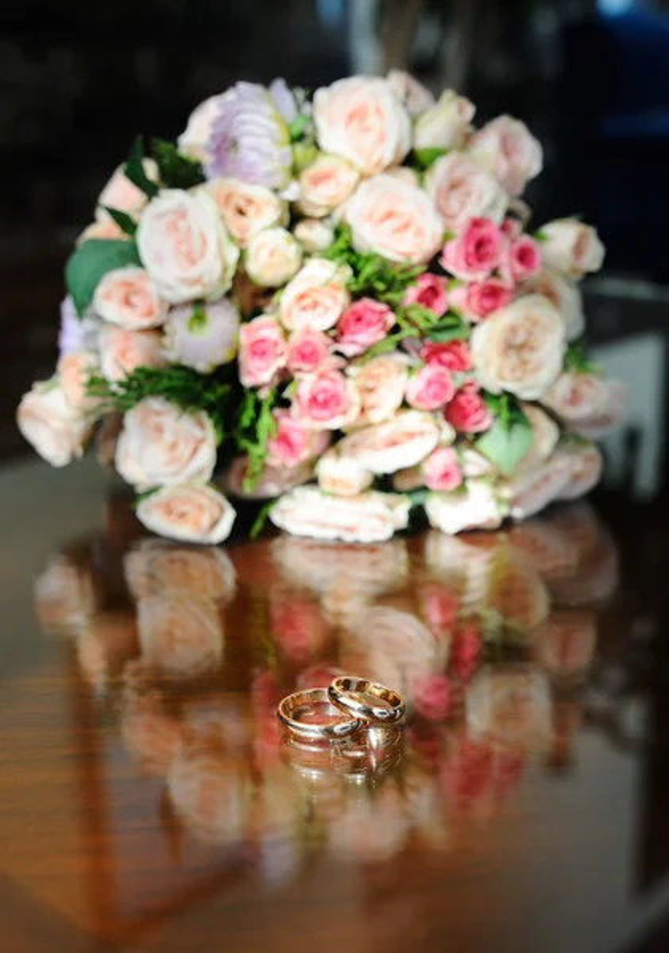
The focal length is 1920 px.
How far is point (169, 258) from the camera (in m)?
0.939
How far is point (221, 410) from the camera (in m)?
0.965
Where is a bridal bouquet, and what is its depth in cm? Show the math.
Location: (328, 320)
Edges: (65, 320), (580, 320)
Size in pixels = 580 - 65 = 515 px
Real size ≈ 25.9 cm
Distance = focal length * real size / size in pixels = 1920 * 25.9 / 515 = 96.6 cm
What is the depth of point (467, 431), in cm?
97.5
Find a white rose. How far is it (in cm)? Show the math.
Location: (340, 515)
Edges: (270, 512), (407, 518)
Size in pixels = sqrt((407 - 270)^2 + (518 - 512)^2) = 137 px
Real size ≈ 6.9 cm
Distance = focal length * real size / size in pixels = 1920 * 6.9 / 137 = 96.7 cm
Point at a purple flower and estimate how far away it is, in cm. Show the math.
Location: (250, 138)
Edges: (237, 83), (261, 185)
Size in pixels = sqrt((261 - 237)^2 + (185 - 83)^2) = 105 px
Real size ≈ 5.3 cm
Distance = focal length * real size / size in pixels = 1920 * 5.3 / 105 = 96.9 cm
